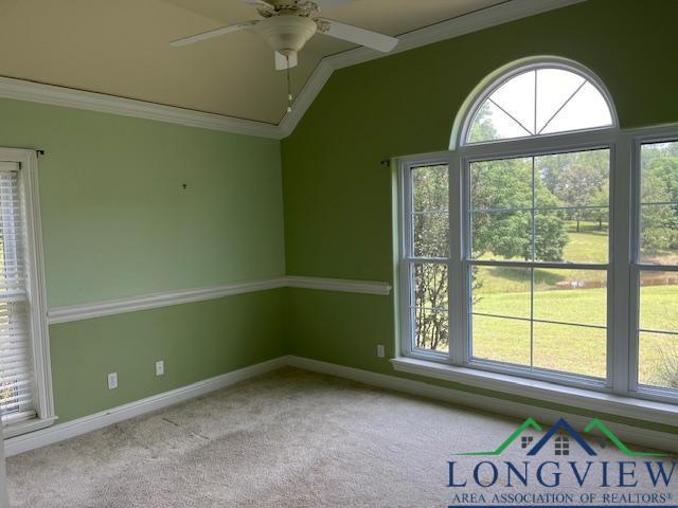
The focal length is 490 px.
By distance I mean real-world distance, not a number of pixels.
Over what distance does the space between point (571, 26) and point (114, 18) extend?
111 inches

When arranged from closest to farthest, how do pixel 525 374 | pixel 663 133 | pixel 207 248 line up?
pixel 663 133 → pixel 525 374 → pixel 207 248

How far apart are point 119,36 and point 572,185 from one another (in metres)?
3.09

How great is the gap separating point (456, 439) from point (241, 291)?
226 cm

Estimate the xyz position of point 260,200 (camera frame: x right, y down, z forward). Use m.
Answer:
(-0.74, -0.50, 4.57)

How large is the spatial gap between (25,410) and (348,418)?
2.16m

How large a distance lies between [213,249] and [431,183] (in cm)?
193

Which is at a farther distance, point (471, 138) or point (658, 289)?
point (471, 138)

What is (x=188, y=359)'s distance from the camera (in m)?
4.03

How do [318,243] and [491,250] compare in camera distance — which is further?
[318,243]

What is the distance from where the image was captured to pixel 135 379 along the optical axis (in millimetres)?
3686

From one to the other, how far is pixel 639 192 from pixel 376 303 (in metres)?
2.09

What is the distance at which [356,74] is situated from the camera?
13.4 feet

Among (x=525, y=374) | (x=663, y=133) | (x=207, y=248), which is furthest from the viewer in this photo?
(x=207, y=248)

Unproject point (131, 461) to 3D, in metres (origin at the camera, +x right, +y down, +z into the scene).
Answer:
(-1.27, 1.27, 2.97)

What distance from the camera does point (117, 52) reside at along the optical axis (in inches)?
125

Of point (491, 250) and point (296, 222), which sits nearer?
point (491, 250)

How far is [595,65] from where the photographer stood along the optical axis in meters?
2.97

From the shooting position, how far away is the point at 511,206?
3.47 meters

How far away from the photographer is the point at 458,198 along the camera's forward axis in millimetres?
3664

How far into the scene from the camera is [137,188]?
3670mm

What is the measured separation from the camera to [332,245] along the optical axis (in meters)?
4.41

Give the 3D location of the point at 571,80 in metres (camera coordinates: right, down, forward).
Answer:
(1.52, -1.13, 3.17)
